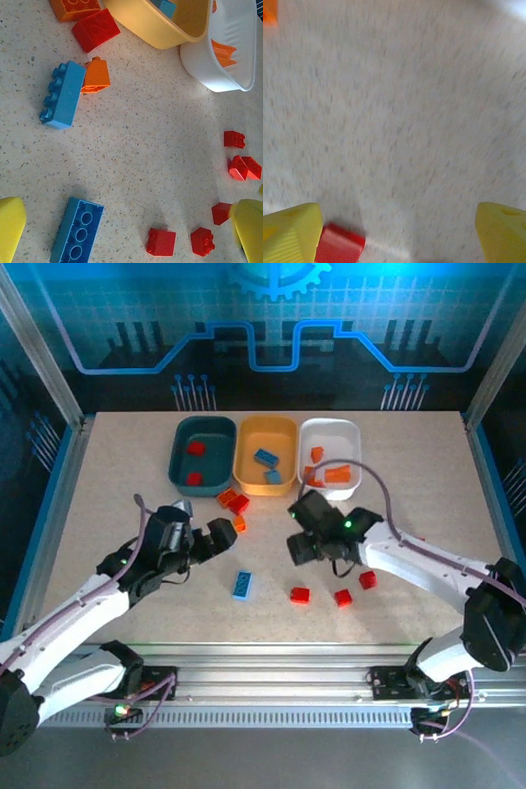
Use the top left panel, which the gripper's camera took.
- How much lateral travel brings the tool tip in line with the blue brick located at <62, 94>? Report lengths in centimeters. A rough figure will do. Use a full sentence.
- Measured sideways from the fingers, the position of the blue brick located at <62, 94> is 6 centimeters to the left.
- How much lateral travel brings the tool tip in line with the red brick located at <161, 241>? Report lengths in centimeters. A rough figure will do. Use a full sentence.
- Measured sideways from the fingers, the position of the red brick located at <161, 241> is 4 centimeters to the right.
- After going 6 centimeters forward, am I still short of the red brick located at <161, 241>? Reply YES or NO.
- YES
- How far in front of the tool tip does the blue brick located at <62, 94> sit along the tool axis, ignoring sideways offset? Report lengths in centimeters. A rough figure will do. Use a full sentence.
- The blue brick located at <62, 94> lies ahead of the gripper tips, along the gripper axis, by 13 centimeters.
